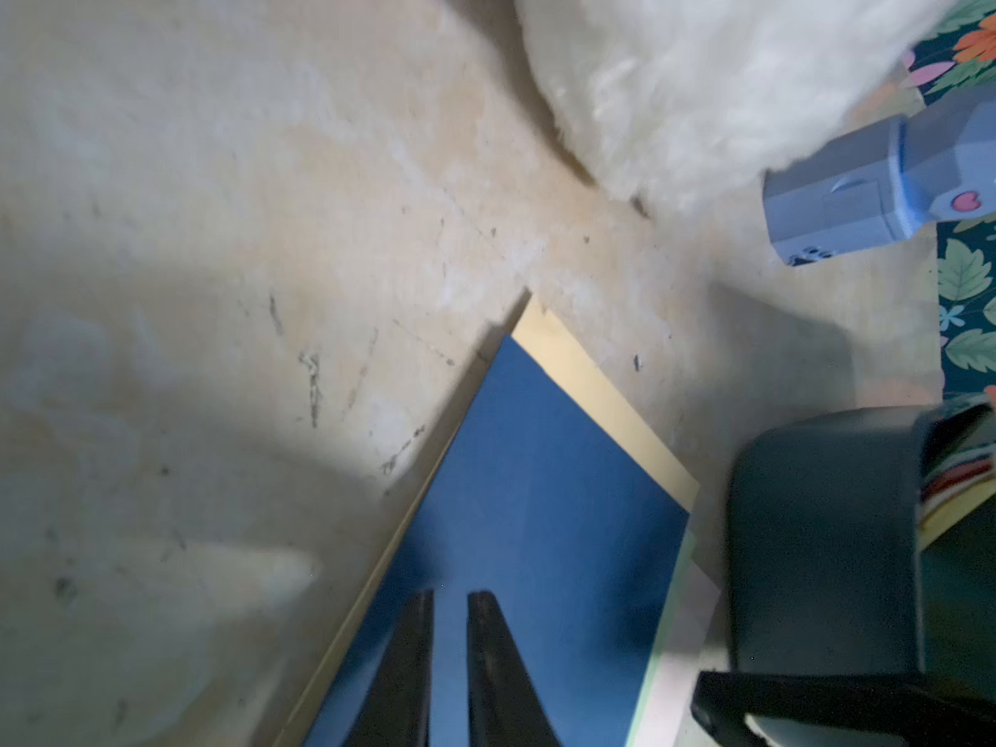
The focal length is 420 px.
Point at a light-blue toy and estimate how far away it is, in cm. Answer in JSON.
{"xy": [950, 164], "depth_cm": 19.0}
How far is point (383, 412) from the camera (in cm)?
11.0
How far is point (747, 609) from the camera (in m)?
0.195
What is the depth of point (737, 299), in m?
0.224
